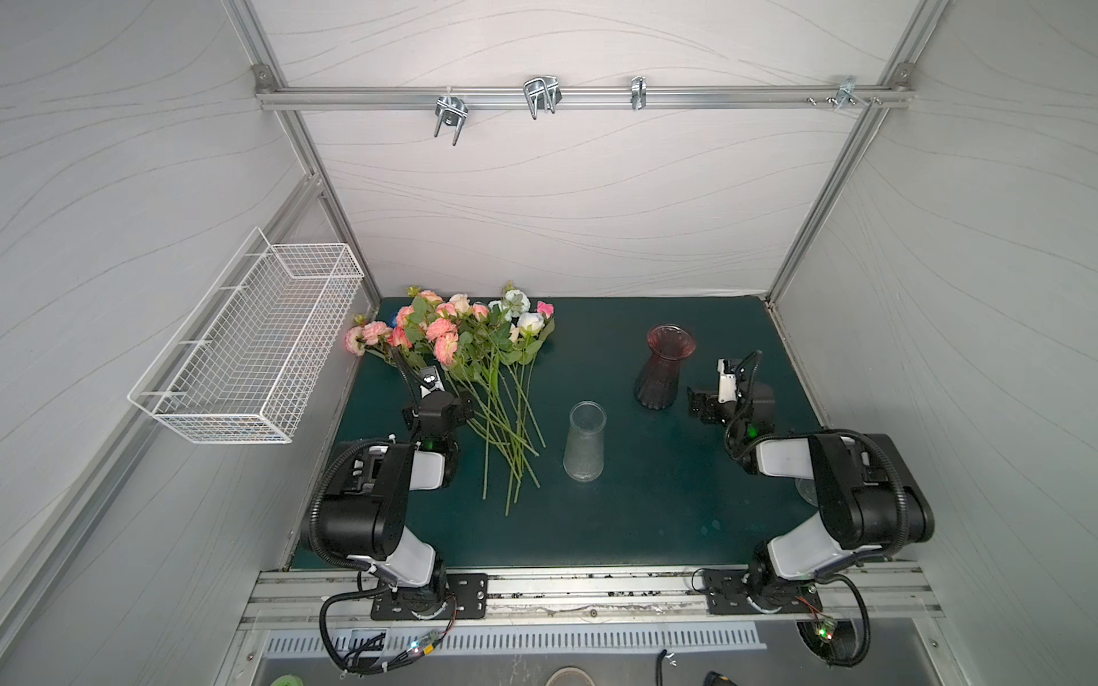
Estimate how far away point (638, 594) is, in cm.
76.6
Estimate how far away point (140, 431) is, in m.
0.531
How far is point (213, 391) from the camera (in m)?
0.642
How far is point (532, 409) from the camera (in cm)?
99.3
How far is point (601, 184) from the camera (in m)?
0.996
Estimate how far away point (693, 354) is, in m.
0.850
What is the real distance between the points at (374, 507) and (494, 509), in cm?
43.2
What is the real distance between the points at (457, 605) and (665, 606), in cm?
36.9
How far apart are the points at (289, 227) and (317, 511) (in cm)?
62.6
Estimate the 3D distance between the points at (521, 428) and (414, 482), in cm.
39.3
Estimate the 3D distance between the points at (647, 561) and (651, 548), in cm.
2.7
